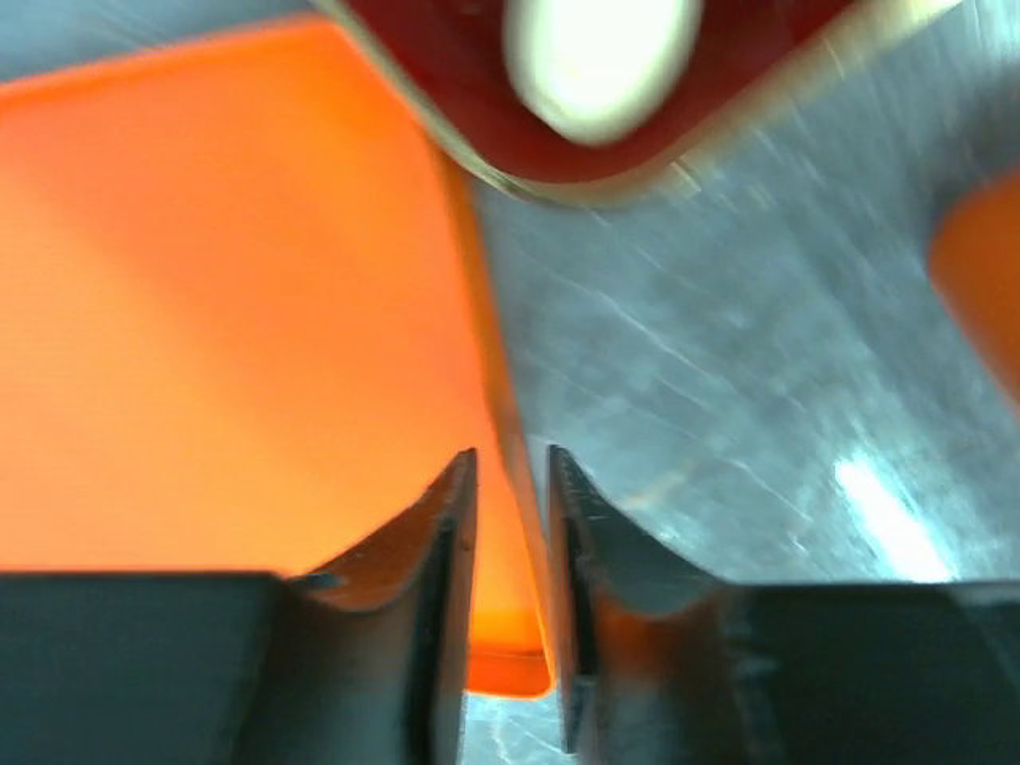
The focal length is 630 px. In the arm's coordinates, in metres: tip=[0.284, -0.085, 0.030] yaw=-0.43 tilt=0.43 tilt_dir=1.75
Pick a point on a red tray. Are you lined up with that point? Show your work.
Red tray: pixel (480, 66)
Where the gripper would land: (534, 414)
Offset right in the image ~ -0.010 m
Offset up in the image ~ 0.084 m
Image right, in the arm's axes = (cos(yaw), sin(yaw)) = (cos(-0.43), sin(-0.43)) = (0.909, -0.417)
Image up, in the arm's axes = (-sin(yaw), cos(yaw)) = (0.417, 0.909)
Move = offset right * image right + offset up * image up = -0.010 * (0.909, -0.417) + 0.084 * (0.417, 0.909) = (0.026, 0.081) m
Goal = tip + move = (0.284, -0.085) + (0.026, 0.081) = (0.310, -0.004) m
Distance to move = sqrt(0.026**2 + 0.081**2) = 0.085 m
Lined up (within 0.02 m)? 0.085 >= 0.02, so no
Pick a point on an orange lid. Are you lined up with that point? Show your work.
Orange lid: pixel (209, 319)
Where the gripper would land: (534, 414)
Offset right in the image ~ -0.095 m
Offset up in the image ~ 0.019 m
Image right, in the arm's axes = (cos(yaw), sin(yaw)) = (cos(-0.43), sin(-0.43)) = (0.909, -0.417)
Image up, in the arm's axes = (-sin(yaw), cos(yaw)) = (0.417, 0.909)
Move = offset right * image right + offset up * image up = -0.095 * (0.909, -0.417) + 0.019 * (0.417, 0.909) = (-0.078, 0.057) m
Goal = tip + move = (0.284, -0.085) + (-0.078, 0.057) = (0.206, -0.028) m
Distance to move = sqrt((-0.078)**2 + 0.057**2) = 0.097 m
Lined up (within 0.02 m)? 0.097 >= 0.02, so no
